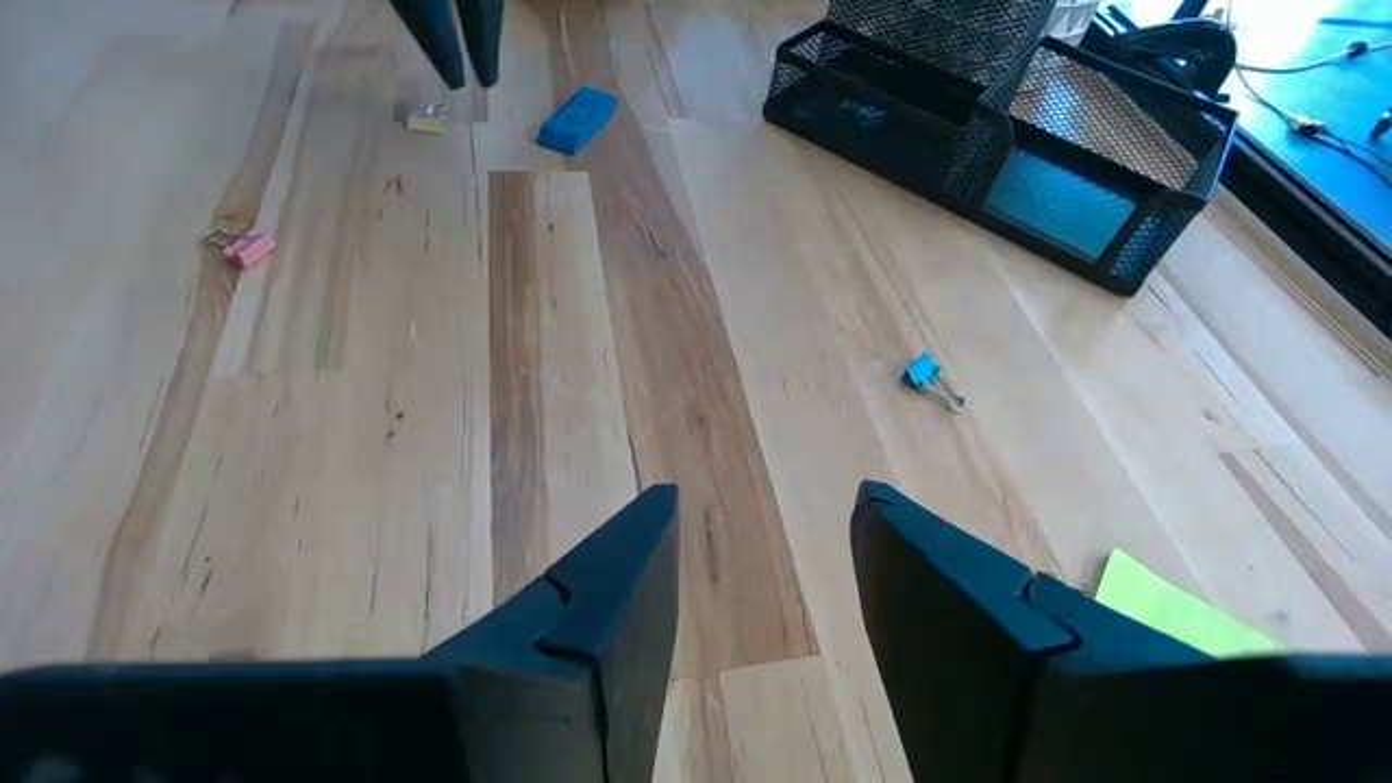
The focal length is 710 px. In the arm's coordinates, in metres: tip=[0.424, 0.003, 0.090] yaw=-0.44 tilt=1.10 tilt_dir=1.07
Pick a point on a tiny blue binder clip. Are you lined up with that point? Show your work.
Tiny blue binder clip: pixel (925, 379)
Going straight down, the gripper lands at: (702, 720)
Error right in the image ~ 0.080 m
Error up in the image ~ 0.123 m
Image right, in the arm's axes = (cos(yaw), sin(yaw)) = (cos(-0.44), sin(-0.44)) = (0.905, -0.426)
Image up, in the arm's axes = (-sin(yaw), cos(yaw)) = (0.426, 0.905)
Move = error right * image right + error up * image up = 0.080 * (0.905, -0.426) + 0.123 * (0.426, 0.905) = (0.125, 0.077) m
Target = tip + move = (0.424, 0.003) + (0.125, 0.077) = (0.549, 0.080) m
Distance to move = sqrt(0.125**2 + 0.077**2) = 0.147 m
Lined up (within 0.02 m)? 0.147 >= 0.02, so no
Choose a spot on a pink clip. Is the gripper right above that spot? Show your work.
Pink clip: pixel (253, 246)
Going straight down, the gripper lands at: (702, 720)
Error right in the image ~ -0.173 m
Error up in the image ~ 0.157 m
Image right, in the arm's axes = (cos(yaw), sin(yaw)) = (cos(-0.44), sin(-0.44)) = (0.905, -0.426)
Image up, in the arm's axes = (-sin(yaw), cos(yaw)) = (0.426, 0.905)
Move = error right * image right + error up * image up = -0.173 * (0.905, -0.426) + 0.157 * (0.426, 0.905) = (-0.090, 0.216) m
Target = tip + move = (0.424, 0.003) + (-0.090, 0.216) = (0.334, 0.219) m
Distance to move = sqrt((-0.090)**2 + 0.216**2) = 0.234 m
Lined up (within 0.02 m)? 0.234 >= 0.02, so no
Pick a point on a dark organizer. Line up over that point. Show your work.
Dark organizer: pixel (1055, 144)
Going straight down, the gripper lands at: (702, 720)
Error right in the image ~ 0.187 m
Error up in the image ~ 0.304 m
Image right, in the arm's axes = (cos(yaw), sin(yaw)) = (cos(-0.44), sin(-0.44)) = (0.905, -0.426)
Image up, in the arm's axes = (-sin(yaw), cos(yaw)) = (0.426, 0.905)
Move = error right * image right + error up * image up = 0.187 * (0.905, -0.426) + 0.304 * (0.426, 0.905) = (0.299, 0.195) m
Target = tip + move = (0.424, 0.003) + (0.299, 0.195) = (0.723, 0.198) m
Distance to move = sqrt(0.299**2 + 0.195**2) = 0.357 m
Lined up before the move (within 0.02 m)? 0.357 >= 0.02, so no
